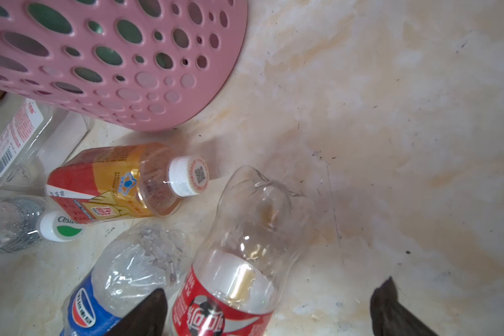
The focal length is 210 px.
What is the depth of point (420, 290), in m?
0.14
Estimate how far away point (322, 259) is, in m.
0.16
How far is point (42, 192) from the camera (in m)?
0.29
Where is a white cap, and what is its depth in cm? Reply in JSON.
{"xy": [187, 173], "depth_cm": 16.2}
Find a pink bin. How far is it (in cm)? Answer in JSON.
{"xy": [133, 63], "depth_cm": 13.6}
